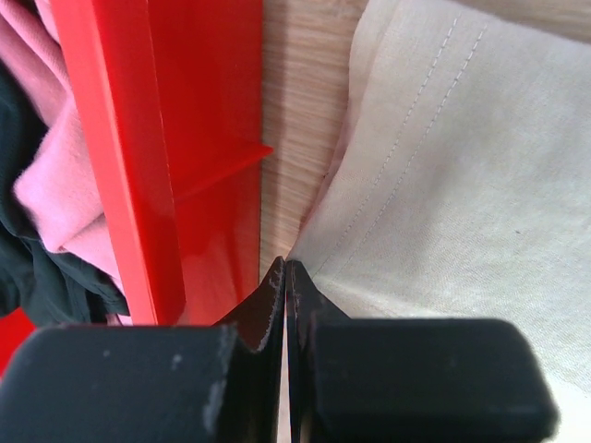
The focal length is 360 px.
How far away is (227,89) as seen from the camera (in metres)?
0.12

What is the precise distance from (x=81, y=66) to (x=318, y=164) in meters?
0.09

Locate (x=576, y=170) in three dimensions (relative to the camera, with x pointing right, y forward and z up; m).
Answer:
(0.078, 0.100, 0.015)

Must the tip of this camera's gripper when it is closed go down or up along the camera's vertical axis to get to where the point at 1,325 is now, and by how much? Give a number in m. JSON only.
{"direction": "down", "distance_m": 0.080}

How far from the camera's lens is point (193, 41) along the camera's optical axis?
0.10m

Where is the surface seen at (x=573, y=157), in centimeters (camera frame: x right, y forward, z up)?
(7.7, 9.9, 1.8)

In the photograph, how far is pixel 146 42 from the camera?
73 mm

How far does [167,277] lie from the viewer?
10.5cm

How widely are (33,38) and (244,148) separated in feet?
0.24

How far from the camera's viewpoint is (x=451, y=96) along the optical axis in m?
0.11

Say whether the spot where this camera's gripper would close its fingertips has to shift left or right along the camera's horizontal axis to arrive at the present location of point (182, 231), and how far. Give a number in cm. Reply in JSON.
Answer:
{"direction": "left", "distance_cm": 3.2}

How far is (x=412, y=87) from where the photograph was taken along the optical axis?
113 millimetres

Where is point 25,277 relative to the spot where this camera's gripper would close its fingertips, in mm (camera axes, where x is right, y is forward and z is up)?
(-210, 133, -24)

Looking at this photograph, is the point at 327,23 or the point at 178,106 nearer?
the point at 178,106

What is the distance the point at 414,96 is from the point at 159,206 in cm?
8.3

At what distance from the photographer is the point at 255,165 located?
0.15 meters

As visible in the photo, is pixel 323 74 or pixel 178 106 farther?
pixel 323 74

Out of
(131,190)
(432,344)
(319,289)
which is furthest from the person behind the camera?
(319,289)

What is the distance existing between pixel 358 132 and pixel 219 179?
0.05 metres

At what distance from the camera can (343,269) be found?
0.15m

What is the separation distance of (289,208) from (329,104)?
0.05 meters

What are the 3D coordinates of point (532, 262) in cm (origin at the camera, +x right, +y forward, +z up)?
(7.6, 11.6, -1.3)

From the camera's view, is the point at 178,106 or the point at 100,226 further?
the point at 100,226

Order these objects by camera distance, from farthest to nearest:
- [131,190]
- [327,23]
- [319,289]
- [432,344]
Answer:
[319,289] → [327,23] → [131,190] → [432,344]

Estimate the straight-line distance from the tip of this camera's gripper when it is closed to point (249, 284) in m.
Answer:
0.04

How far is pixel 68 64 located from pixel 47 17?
0.06 meters

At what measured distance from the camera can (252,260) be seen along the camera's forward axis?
180mm
